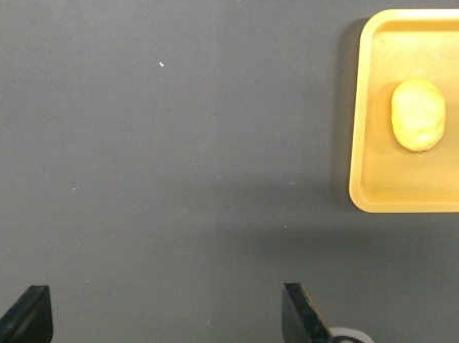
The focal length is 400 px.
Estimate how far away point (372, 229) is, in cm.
57.5
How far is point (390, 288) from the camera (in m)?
0.594
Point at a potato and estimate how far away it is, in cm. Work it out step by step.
Position in the image: (419, 114)
Endpoints: (418, 78), (418, 152)
Size in pixels = 152 - 78 = 74 px
Actual size ≈ 9.2 cm
Depth = focal length * actual size / size in pixels = 400 * 9.2 / 74 = 49.7 cm
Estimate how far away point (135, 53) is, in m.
0.526
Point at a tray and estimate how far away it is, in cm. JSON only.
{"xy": [360, 116], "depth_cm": 51.4}
